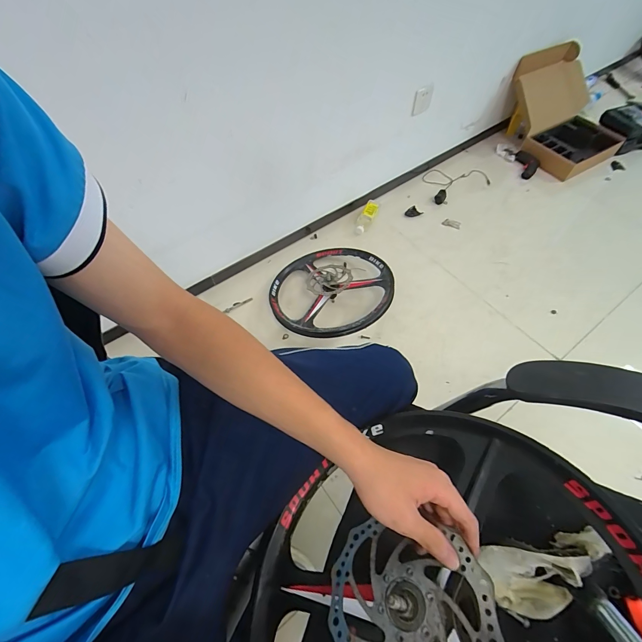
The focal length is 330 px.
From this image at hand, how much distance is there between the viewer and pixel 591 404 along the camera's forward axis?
29.9 cm

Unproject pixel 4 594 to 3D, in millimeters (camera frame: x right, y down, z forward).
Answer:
(-206, 178, 212)

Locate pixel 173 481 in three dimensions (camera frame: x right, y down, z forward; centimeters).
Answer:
(-17.2, 18.7, 38.1)

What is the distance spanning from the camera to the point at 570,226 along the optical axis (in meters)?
1.326

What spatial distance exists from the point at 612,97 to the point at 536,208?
107.0 cm

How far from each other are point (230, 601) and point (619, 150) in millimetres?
2185

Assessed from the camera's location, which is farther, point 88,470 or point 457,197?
point 457,197

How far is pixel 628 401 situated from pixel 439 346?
2.546ft

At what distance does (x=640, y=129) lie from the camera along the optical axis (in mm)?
1466

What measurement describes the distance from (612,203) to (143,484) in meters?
1.897

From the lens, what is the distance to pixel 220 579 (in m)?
0.381

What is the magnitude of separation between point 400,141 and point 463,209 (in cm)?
38.9

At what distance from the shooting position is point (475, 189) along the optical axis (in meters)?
1.486

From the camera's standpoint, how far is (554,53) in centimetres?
139.1

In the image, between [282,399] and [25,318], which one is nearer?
[25,318]

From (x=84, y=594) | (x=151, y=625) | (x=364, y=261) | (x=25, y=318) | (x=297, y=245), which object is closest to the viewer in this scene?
(x=25, y=318)

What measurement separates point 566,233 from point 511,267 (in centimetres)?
32.6

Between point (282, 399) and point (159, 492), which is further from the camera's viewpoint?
point (159, 492)

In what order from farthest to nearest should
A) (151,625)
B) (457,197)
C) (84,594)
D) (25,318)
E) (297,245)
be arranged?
(457,197) → (297,245) → (151,625) → (84,594) → (25,318)

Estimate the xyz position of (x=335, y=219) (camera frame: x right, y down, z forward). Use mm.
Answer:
(62, -425, 1364)

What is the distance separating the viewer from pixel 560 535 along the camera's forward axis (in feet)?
1.306

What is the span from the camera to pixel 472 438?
40.6cm

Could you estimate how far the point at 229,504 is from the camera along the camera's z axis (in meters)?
0.386
